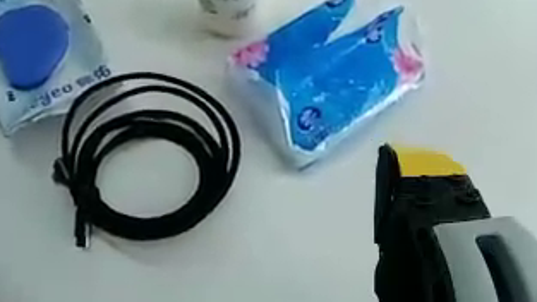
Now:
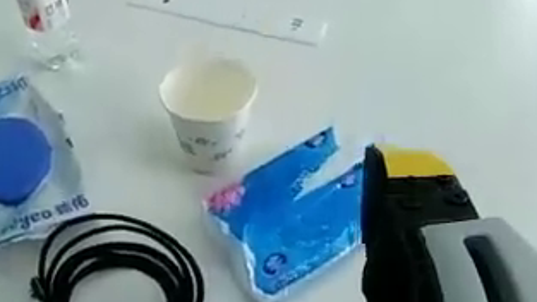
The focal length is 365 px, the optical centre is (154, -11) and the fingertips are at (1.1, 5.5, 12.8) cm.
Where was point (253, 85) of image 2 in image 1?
out of view
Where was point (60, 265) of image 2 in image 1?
[84, 140]
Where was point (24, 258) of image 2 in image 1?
[46, 137]
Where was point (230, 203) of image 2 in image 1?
[256, 59]
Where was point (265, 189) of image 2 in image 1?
[290, 46]
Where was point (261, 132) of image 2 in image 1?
out of view
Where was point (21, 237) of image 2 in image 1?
[42, 115]
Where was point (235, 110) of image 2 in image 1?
out of view
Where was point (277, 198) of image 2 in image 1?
[303, 51]
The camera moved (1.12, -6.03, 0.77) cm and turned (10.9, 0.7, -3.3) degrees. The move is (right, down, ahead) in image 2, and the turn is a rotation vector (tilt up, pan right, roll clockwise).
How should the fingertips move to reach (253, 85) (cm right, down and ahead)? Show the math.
Match in image 1: out of view, so can't triangulate
Depth by eye ~ 27.0 cm
Right of the camera ~ 7.8 cm
Down from the camera ~ 7.5 cm
From the fingertips = (right, down, depth) - fingertips = (7.8, 7.5, 27.0) - (1.1, 5.5, 12.8) = (6.7, 2.0, 14.2) cm
If I closed now, would that point be between the fingertips? no
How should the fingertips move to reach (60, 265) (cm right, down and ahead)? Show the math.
Match in image 1: (84, 140)
Lens distortion: too large to triangulate
Depth by eye ~ 21.6 cm
Right of the camera ~ -7.3 cm
Down from the camera ~ 21.4 cm
From the fingertips = (right, down, depth) - fingertips = (-7.3, 21.4, 21.6) - (1.1, 5.5, 12.8) = (-8.4, 15.9, 8.8) cm
If I closed now, would that point be between the fingertips? no
